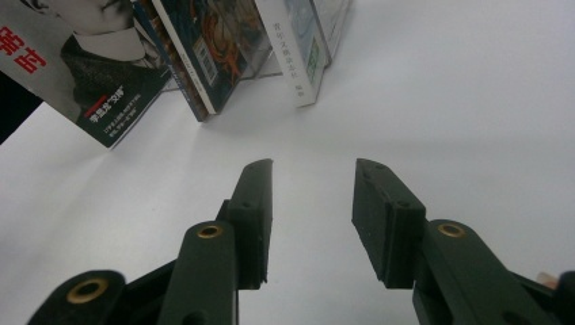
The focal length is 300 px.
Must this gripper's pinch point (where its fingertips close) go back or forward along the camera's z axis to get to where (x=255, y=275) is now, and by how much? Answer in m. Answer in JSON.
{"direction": "back", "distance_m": 0.037}

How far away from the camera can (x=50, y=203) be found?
0.306 meters

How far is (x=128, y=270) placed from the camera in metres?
0.208

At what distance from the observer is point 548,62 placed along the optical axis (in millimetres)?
177

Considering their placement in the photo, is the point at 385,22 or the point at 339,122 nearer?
the point at 339,122

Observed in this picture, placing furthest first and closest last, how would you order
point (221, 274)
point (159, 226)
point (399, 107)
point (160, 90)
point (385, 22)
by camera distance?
point (160, 90) > point (385, 22) > point (159, 226) > point (399, 107) > point (221, 274)

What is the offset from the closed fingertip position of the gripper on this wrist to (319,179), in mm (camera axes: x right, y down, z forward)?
(12, 4, 80)

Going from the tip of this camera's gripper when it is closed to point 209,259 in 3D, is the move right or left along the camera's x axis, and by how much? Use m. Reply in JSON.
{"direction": "left", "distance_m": 0.024}

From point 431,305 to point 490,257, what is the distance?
0.017 m

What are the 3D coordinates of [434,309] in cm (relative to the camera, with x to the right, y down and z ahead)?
(3.3, 3.3, 6.6)

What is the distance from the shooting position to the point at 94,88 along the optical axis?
0.970 ft

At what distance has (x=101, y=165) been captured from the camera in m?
0.312

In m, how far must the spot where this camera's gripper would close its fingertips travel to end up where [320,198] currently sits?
0.073

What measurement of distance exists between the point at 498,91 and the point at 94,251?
1.019 ft

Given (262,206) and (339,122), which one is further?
(339,122)

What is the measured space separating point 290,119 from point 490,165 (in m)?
0.139

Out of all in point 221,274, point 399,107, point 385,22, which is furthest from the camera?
point 385,22

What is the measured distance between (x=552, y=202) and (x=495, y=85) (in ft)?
0.272

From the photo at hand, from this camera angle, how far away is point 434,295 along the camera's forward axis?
0.068 m

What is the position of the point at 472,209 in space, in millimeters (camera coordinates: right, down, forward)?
(91, 23, 144)

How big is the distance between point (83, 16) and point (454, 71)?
0.319m

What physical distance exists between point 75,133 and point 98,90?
5.22 inches

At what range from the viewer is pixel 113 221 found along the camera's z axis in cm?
24.8

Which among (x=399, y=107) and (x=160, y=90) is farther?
(x=160, y=90)

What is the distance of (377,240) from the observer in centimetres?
8.1

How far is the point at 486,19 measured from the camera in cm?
22.1

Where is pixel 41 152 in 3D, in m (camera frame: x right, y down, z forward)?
(-0.330, -0.014, 0.393)
